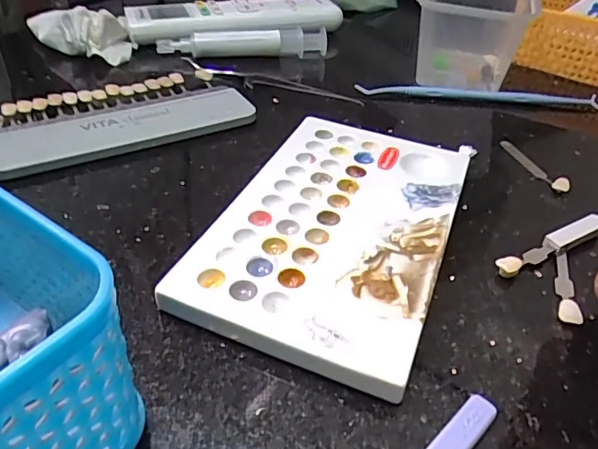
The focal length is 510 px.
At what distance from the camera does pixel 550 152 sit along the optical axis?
30.2cm

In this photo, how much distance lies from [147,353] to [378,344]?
8.0 cm

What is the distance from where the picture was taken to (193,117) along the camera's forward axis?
0.297 meters

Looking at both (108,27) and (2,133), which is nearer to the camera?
(2,133)

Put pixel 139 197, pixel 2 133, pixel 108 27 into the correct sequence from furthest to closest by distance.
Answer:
pixel 108 27 > pixel 2 133 > pixel 139 197

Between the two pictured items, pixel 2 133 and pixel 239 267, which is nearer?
pixel 239 267

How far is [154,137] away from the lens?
0.280m

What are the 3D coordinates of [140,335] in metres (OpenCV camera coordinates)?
(-0.057, 0.040, 0.182)

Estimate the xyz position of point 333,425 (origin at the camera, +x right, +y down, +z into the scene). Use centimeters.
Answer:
(1.1, 6.3, 16.0)

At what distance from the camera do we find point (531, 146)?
0.307 meters

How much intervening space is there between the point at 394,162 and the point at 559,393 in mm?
132

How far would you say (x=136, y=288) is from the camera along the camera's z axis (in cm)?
20.0

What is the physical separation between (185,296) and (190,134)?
13.3 centimetres

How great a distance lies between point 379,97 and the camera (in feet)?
1.127

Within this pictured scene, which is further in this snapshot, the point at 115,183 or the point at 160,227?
the point at 115,183

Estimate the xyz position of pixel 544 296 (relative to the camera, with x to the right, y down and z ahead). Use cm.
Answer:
(10.0, 3.0, 20.9)

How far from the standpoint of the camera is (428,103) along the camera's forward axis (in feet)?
1.137

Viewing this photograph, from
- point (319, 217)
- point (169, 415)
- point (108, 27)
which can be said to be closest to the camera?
point (169, 415)

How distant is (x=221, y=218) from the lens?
215 millimetres

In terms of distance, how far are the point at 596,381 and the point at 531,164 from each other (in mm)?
144

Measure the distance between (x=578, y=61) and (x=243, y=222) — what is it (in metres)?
0.319

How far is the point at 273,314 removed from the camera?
18.0 cm

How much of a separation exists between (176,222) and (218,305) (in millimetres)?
65
